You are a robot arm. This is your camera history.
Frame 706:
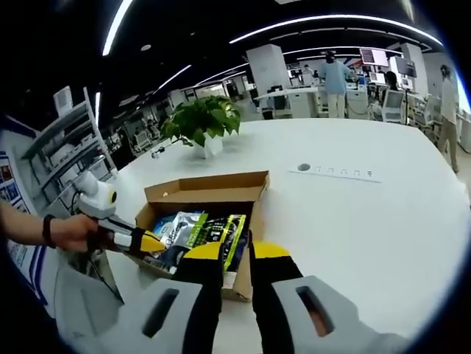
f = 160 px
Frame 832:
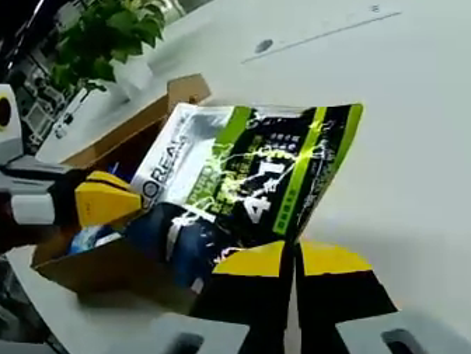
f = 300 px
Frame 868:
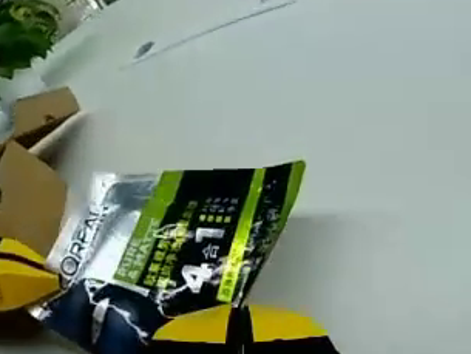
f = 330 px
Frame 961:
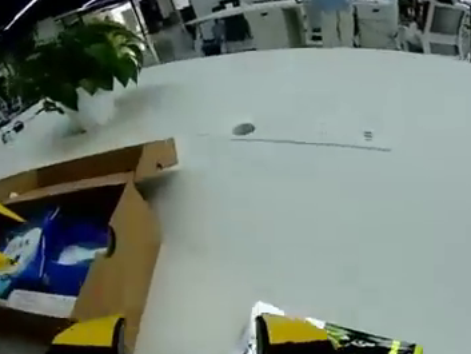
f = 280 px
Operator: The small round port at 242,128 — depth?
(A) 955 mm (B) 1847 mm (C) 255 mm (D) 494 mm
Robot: D
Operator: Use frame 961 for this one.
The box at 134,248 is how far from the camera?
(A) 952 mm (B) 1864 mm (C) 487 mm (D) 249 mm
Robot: D
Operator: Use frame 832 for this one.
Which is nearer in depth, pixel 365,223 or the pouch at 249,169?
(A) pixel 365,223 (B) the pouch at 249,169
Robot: B
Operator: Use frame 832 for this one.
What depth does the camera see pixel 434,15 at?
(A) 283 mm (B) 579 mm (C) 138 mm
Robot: A
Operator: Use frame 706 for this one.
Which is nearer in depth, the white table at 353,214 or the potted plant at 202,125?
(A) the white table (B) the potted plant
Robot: A
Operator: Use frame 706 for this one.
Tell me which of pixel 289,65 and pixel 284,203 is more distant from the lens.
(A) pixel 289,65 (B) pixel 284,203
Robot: A
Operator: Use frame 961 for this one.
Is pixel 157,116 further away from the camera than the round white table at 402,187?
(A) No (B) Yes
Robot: B
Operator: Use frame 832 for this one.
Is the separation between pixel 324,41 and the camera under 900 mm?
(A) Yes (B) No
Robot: A
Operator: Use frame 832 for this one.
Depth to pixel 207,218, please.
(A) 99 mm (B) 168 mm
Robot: B
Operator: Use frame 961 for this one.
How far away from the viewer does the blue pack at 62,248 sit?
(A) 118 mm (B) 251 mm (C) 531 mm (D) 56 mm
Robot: B
